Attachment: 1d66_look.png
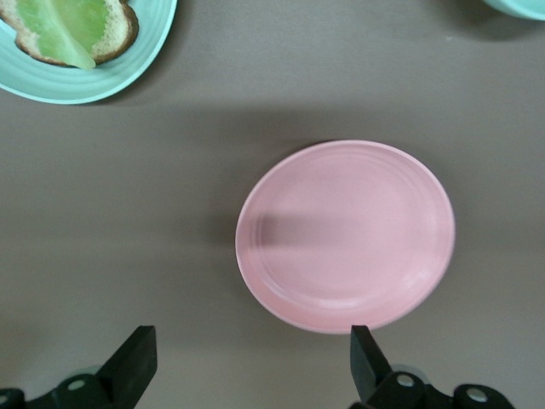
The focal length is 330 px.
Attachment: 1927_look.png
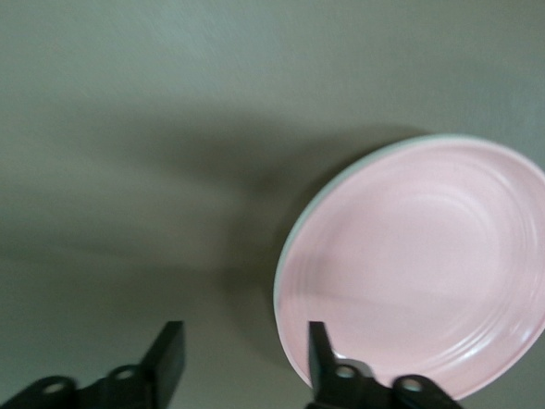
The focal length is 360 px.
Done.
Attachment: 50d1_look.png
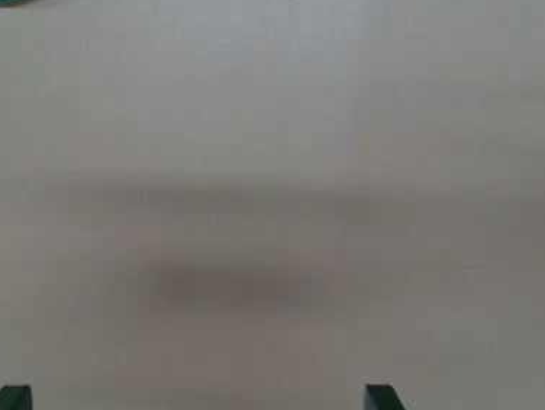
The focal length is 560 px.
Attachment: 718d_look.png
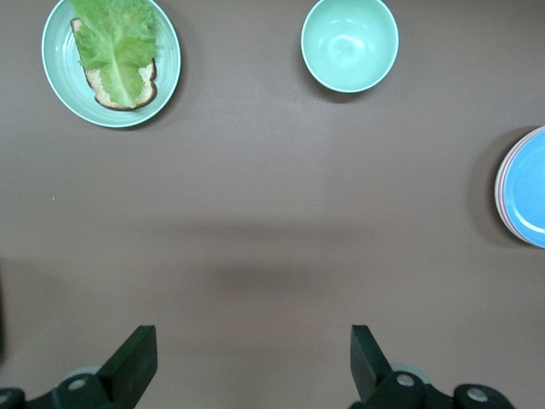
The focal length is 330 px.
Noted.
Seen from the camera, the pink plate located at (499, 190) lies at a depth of 51.5 cm.
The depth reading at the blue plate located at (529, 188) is 52.4 cm.
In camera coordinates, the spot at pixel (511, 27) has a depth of 50.2 cm.
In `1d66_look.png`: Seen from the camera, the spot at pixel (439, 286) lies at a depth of 34.8 cm.
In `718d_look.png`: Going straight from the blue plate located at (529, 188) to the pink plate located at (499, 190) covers 5.6 cm.
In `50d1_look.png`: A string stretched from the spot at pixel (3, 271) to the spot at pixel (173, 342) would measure 17.8 cm.
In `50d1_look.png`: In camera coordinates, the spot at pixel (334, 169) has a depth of 51.6 cm.
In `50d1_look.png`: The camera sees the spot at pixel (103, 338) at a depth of 54.6 cm.
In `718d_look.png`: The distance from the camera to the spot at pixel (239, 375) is 58.0 cm.
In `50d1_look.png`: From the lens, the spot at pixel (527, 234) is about 53.7 cm away.
